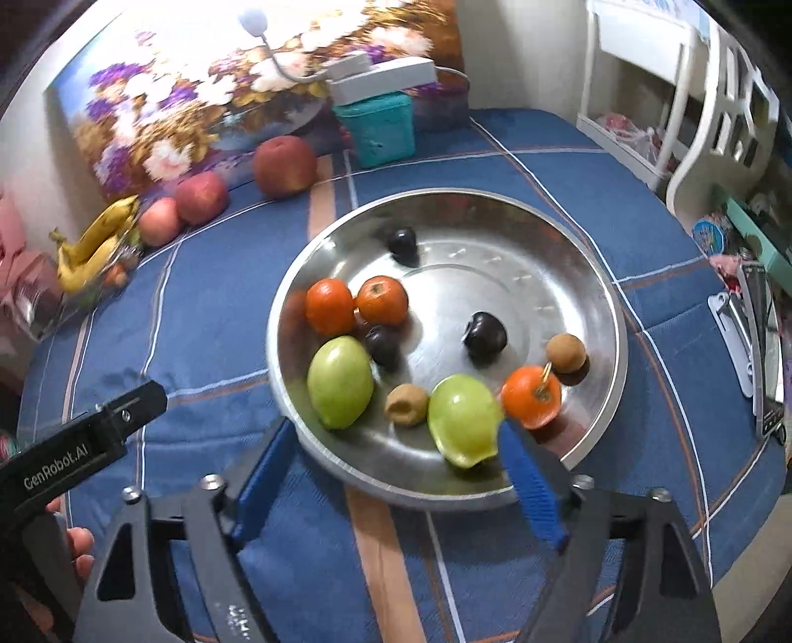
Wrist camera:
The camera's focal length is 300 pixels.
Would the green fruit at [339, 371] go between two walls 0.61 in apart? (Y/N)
N
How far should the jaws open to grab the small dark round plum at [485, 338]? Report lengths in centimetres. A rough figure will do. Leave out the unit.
3
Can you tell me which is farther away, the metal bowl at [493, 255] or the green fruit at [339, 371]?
metal bowl
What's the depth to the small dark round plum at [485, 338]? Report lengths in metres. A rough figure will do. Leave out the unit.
0.18
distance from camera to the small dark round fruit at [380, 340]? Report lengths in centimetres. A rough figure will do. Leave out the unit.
19
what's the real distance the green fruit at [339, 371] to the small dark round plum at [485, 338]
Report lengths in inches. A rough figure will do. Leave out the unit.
4
